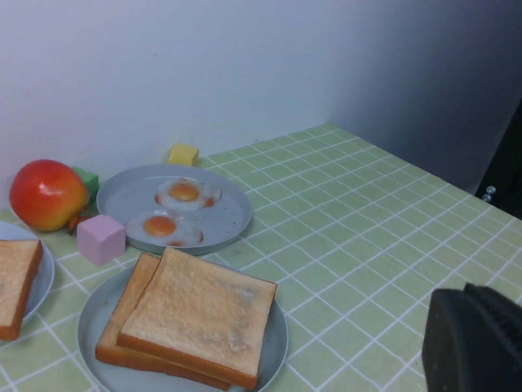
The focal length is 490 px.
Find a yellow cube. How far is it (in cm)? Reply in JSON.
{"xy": [182, 153], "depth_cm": 74.0}
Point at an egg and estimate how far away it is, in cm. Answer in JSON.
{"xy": [185, 195], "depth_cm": 69.3}
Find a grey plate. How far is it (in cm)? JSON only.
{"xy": [127, 191], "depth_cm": 67.8}
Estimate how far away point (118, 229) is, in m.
0.542
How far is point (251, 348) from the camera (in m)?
0.430
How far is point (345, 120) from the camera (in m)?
1.075
